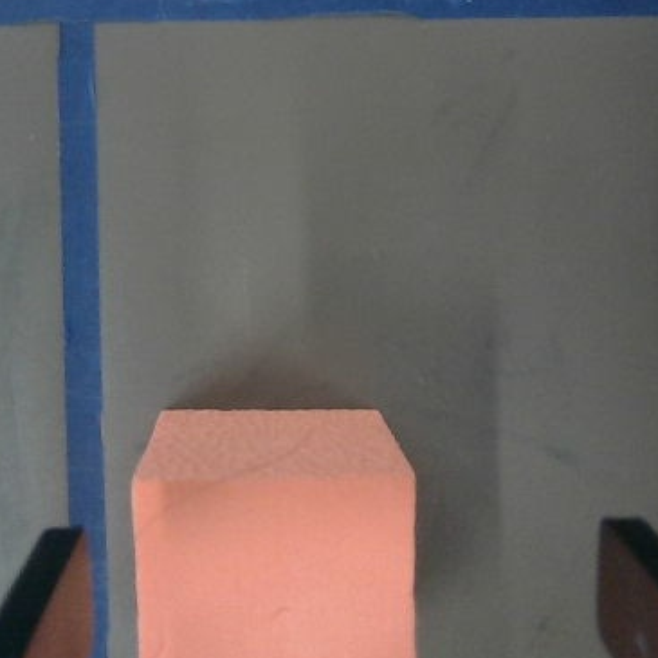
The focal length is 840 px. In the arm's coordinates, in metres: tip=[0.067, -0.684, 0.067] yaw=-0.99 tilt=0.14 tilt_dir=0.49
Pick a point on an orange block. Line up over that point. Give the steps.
Orange block: at (274, 518)
Spot straight below the gripper: (333, 523)
Gap right in the picture ~ -0.012 m
Gap up in the picture ~ 0.001 m
Picture right, in the arm's axes = (cos(yaw), sin(yaw)) = (cos(-0.99), sin(-0.99)) = (0.549, -0.836)
Picture up, in the arm's axes = (-sin(yaw), cos(yaw)) = (0.836, 0.549)
Move = gap right * picture right + gap up * picture up = -0.012 * (0.549, -0.836) + 0.001 * (0.836, 0.549) = (-0.006, 0.011) m
Goal = tip + move = (0.067, -0.684) + (-0.006, 0.011) = (0.061, -0.673) m
Length of the move = sqrt((-0.006)**2 + 0.011**2) = 0.013 m
Lined up already (within 0.02 m)? 0.013 < 0.02, so yes
